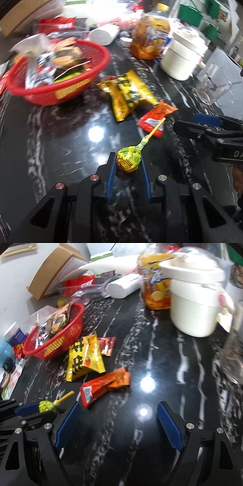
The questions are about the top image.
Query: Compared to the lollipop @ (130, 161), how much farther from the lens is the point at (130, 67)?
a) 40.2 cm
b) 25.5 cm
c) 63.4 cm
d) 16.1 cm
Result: d
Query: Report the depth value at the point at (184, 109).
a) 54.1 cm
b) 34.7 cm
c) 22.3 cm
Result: c
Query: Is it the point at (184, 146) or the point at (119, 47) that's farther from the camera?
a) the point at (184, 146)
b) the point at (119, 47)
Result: b
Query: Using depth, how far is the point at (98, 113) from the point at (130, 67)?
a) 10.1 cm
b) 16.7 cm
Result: b
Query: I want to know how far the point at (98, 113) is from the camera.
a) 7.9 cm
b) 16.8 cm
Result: b
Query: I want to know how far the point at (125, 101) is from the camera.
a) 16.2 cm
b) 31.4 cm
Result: a
